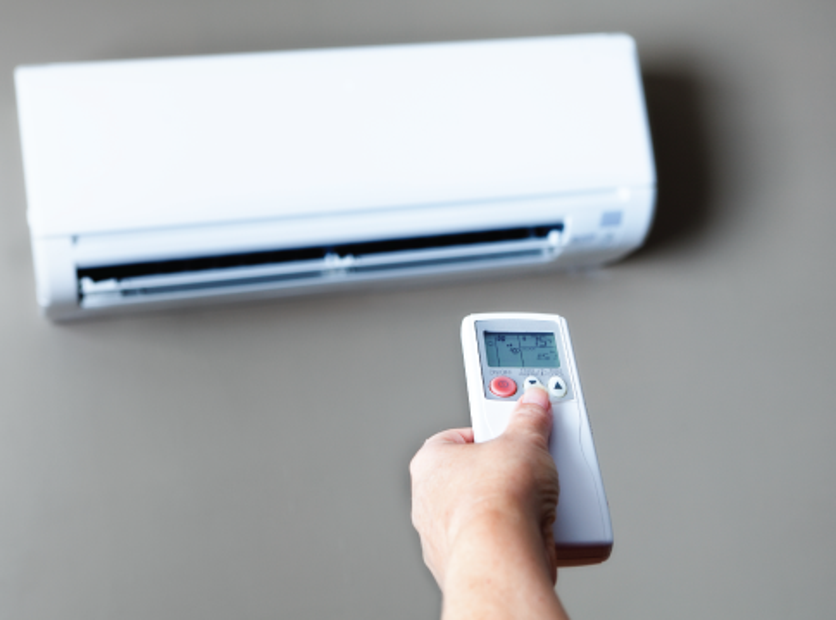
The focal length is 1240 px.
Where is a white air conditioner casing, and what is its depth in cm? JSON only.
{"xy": [331, 169], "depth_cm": 152.0}
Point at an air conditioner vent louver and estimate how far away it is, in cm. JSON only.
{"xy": [316, 264], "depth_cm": 156.4}
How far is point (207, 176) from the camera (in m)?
1.489
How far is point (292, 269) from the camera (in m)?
1.556
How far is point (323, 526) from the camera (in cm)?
158.9
